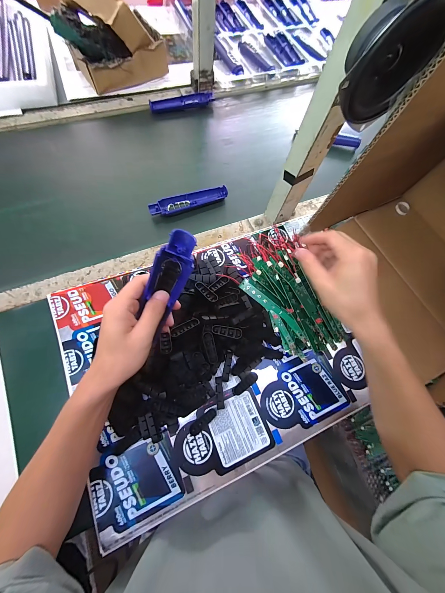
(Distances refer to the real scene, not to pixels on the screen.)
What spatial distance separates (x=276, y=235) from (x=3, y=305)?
1.710 ft

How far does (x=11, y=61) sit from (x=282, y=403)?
3.254ft

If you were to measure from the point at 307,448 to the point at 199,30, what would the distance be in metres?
1.191

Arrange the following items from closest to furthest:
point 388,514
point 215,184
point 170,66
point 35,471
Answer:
1. point 35,471
2. point 388,514
3. point 215,184
4. point 170,66

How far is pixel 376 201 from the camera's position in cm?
50.9

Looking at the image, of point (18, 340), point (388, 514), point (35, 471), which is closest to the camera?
point (35, 471)

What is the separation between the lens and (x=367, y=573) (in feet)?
0.770

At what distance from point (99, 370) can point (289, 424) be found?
0.962 feet

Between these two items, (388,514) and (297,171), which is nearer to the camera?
(388,514)

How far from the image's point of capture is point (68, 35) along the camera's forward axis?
0.529 metres

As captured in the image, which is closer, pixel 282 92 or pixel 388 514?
pixel 388 514

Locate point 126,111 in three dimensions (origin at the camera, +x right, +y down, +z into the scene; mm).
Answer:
(-243, -471, 589)

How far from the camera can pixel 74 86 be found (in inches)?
24.05

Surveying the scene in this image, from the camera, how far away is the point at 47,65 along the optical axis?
22.25 inches

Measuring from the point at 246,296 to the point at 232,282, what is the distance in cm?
3.8

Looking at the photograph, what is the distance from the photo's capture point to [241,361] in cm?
38.9

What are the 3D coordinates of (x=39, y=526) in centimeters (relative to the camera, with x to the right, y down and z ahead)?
(-20.1, 25.3, 25.4)

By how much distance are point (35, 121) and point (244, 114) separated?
1.714 ft

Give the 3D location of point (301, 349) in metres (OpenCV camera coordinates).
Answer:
(0.140, 0.093, 0.410)

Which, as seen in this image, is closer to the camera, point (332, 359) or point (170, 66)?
point (332, 359)

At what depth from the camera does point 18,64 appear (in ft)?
1.857

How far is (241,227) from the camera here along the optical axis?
506 mm

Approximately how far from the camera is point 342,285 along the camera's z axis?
0.887 feet
